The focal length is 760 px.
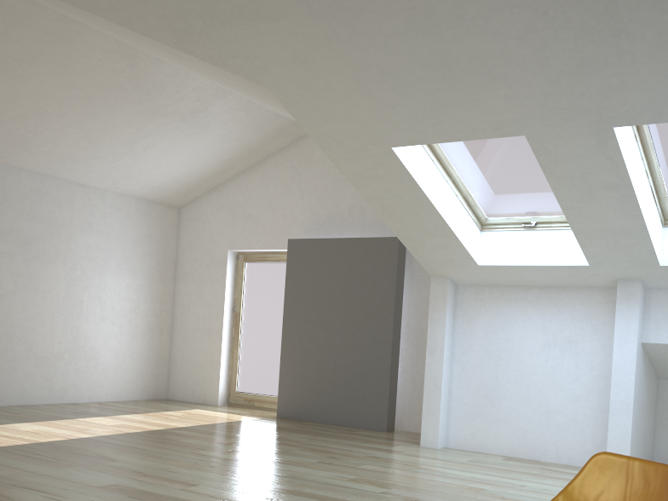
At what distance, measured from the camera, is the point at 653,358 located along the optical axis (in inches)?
266

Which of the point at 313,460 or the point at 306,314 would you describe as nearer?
the point at 313,460

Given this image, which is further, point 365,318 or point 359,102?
point 365,318

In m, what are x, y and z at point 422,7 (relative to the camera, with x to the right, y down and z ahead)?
(0.50, -1.36, 4.44)

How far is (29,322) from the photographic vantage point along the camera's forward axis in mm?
9187

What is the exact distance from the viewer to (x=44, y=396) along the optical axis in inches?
366

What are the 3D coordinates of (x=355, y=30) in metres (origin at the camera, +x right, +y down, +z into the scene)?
(0.14, -1.32, 4.77)

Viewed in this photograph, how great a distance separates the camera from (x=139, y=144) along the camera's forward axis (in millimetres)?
9314

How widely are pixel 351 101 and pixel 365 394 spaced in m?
4.24

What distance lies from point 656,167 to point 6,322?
7.18 metres

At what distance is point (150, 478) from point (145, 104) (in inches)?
187

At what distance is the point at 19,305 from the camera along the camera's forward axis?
9.09 meters

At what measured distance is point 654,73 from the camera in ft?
14.2

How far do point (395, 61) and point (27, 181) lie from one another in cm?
592

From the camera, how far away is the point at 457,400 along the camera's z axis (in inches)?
293

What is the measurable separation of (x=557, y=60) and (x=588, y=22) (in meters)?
0.34

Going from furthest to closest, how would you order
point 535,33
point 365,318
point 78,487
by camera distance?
point 365,318
point 78,487
point 535,33

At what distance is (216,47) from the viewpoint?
5.32m

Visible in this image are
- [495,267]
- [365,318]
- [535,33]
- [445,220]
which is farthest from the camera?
[365,318]

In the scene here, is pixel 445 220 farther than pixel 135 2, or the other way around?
pixel 445 220

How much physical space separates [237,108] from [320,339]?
2.86 meters

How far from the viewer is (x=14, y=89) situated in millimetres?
7812

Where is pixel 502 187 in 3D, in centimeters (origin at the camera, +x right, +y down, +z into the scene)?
(145, -54, 654)
